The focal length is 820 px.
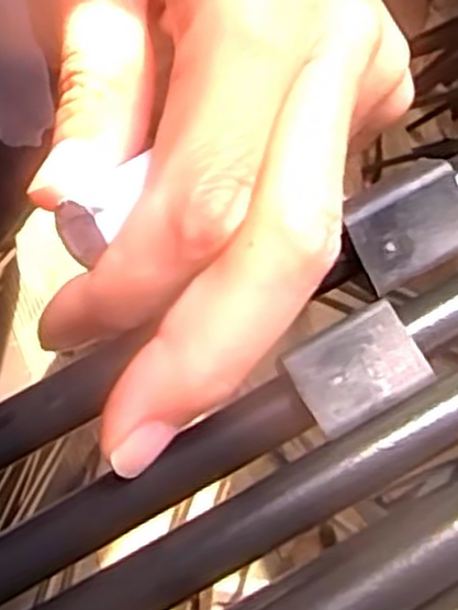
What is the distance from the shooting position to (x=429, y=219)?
14.0 centimetres

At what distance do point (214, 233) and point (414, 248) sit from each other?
36 mm

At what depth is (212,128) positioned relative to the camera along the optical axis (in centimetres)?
12.6

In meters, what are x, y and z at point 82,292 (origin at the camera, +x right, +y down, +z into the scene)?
(-0.024, -0.002, 0.134)

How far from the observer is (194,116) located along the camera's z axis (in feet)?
0.415

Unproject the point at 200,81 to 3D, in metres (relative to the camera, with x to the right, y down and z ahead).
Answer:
(-0.004, -0.035, 0.127)

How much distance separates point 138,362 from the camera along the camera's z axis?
0.131m

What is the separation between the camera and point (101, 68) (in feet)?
0.476

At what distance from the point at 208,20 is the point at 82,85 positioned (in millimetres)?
30

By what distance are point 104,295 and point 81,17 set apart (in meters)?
0.054

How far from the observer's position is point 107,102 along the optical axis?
0.471ft

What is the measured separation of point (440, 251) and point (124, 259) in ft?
0.174

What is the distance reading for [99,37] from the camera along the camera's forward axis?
14.6cm

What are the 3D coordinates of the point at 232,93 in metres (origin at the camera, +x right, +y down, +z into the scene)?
(0.001, -0.033, 0.127)

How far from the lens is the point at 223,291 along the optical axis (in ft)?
0.419

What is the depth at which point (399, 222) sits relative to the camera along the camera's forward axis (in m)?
0.139

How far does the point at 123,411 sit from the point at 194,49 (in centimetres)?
5.9
